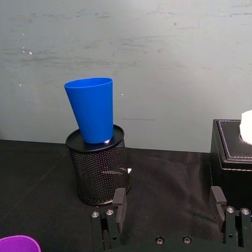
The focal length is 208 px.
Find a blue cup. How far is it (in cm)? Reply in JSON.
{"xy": [92, 110], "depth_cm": 26.1}
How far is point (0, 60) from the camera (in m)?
0.75
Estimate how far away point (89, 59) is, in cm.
67.0
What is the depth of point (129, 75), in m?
0.66
